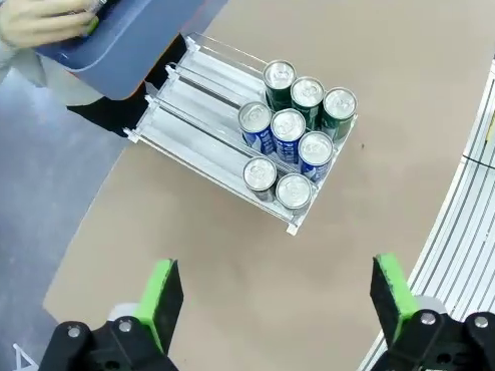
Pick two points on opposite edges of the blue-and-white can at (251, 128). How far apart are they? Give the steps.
Actual size: about 4.2 cm
Endpoints: (241, 130), (269, 127)
Size in pixels = sqrt((269 - 241)^2 + (130 - 127)^2) = 28 px
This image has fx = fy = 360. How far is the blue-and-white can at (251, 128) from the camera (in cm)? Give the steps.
Distance from the camera = focal length * actual size / size in pixels = 360 * 4.2 / 28 = 54.0 cm
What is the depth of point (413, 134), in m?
0.66
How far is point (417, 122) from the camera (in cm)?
66.8
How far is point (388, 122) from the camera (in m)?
0.67
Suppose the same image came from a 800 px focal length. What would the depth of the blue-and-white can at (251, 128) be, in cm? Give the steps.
Distance from the camera = focal length * actual size / size in pixels = 800 * 4.2 / 28 = 120.0 cm
